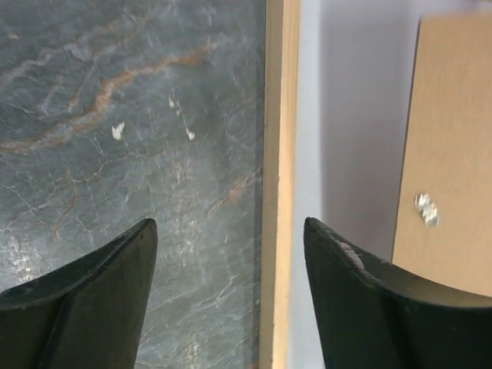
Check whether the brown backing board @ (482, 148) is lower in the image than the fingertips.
No.
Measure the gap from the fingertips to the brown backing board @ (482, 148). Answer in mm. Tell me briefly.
The brown backing board @ (482, 148) is located 148 millimeters from the end effector's fingertips.
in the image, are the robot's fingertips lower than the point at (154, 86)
Yes.
